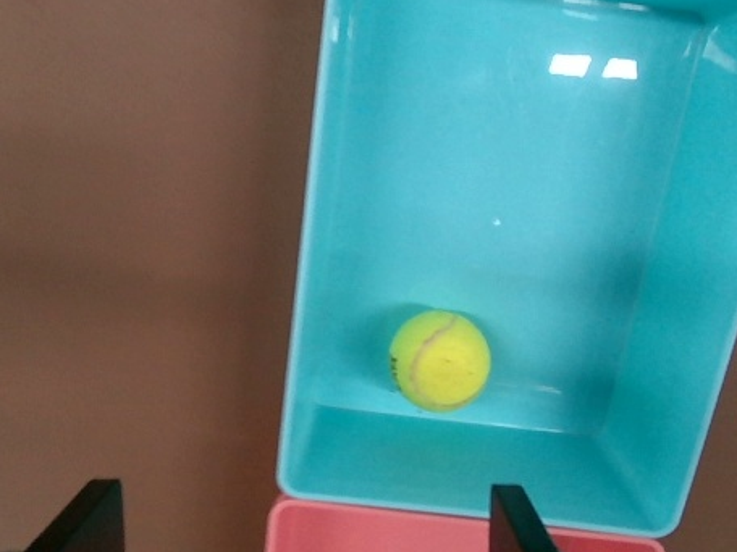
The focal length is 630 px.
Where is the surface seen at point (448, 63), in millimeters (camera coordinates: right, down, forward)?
(51, -136, 399)

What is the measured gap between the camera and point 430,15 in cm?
39.1

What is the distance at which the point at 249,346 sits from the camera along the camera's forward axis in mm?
450

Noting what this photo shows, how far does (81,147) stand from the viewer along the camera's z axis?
0.409m

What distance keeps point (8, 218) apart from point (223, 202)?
15.0 centimetres

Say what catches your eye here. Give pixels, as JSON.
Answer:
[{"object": "blue bin", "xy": [304, 365]}]

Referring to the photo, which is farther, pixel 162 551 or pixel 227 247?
pixel 162 551

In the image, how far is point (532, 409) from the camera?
18.36 inches

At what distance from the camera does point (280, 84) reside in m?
0.399

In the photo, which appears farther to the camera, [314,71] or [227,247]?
[227,247]

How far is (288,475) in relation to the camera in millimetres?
372

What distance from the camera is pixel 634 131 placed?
41.4 cm

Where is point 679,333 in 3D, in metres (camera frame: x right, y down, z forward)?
(0.192, 0.035, 0.389)

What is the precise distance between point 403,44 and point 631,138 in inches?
6.40

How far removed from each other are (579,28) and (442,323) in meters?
0.206

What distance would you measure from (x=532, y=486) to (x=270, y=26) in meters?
0.339

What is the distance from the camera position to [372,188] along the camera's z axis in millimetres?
421

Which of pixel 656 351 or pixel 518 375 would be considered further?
pixel 518 375
